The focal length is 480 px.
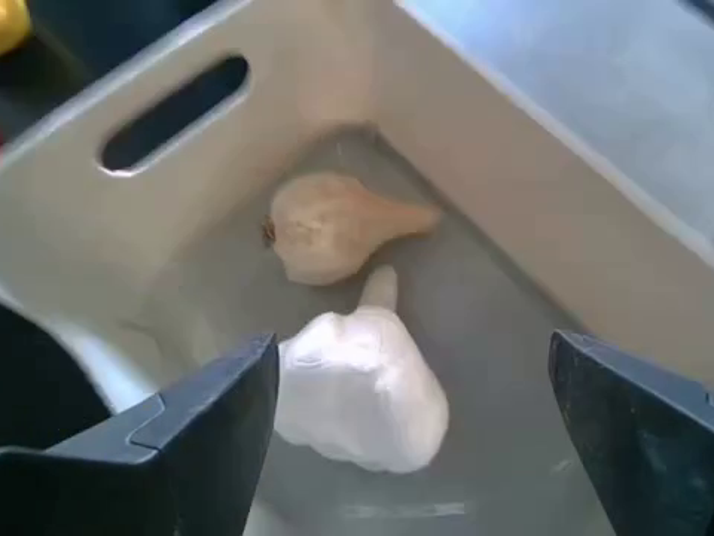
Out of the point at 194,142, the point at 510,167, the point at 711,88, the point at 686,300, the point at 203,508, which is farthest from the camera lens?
the point at 711,88

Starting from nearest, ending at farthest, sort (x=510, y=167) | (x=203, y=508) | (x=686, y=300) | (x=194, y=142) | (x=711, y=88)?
1. (x=203, y=508)
2. (x=686, y=300)
3. (x=510, y=167)
4. (x=194, y=142)
5. (x=711, y=88)

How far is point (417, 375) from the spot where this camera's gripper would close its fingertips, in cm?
3.8

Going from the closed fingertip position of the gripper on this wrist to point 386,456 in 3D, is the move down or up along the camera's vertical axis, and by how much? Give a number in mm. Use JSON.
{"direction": "down", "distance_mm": 36}

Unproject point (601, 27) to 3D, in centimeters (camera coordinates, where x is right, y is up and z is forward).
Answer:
(12.2, 12.0, 23.4)

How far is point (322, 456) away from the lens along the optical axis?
179 mm

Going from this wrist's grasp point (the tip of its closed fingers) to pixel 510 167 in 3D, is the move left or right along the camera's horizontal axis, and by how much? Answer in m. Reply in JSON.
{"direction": "right", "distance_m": 0.033}

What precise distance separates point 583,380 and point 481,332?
9.9 cm

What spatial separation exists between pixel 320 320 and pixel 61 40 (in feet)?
0.73

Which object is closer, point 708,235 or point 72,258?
point 72,258

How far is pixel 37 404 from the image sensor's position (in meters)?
0.20

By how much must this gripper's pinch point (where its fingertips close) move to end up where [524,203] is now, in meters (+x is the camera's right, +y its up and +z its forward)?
(0.040, 0.040, 0.050)

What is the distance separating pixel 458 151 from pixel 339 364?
0.09m

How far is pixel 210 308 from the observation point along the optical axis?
7.83 inches

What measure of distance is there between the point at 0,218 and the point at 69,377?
0.09 m

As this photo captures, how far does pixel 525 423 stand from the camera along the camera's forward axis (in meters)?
0.17

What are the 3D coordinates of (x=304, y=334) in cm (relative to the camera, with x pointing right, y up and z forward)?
(-1.6, -2.0, 14.9)

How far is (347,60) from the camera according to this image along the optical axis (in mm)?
174

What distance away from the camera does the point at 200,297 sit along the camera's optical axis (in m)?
0.20

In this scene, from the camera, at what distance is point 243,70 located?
241 mm

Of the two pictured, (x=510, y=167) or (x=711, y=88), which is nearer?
(x=510, y=167)

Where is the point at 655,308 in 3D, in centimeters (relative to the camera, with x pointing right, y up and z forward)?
(8.8, -1.2, 13.8)

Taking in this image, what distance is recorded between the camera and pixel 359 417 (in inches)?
5.48

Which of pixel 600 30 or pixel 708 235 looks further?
pixel 600 30

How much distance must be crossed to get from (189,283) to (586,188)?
154mm

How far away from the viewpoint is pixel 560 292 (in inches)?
6.94

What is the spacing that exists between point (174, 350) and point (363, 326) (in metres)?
0.09
